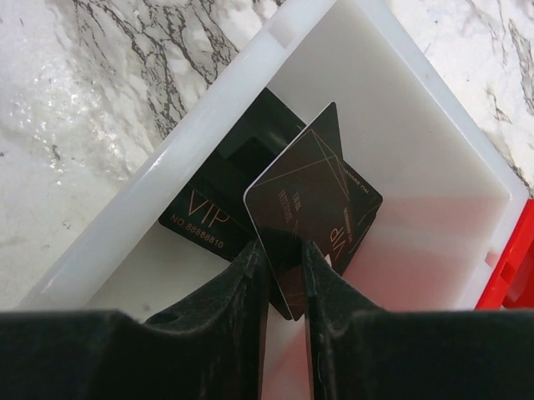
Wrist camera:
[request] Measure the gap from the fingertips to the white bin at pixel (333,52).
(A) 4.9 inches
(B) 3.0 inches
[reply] B
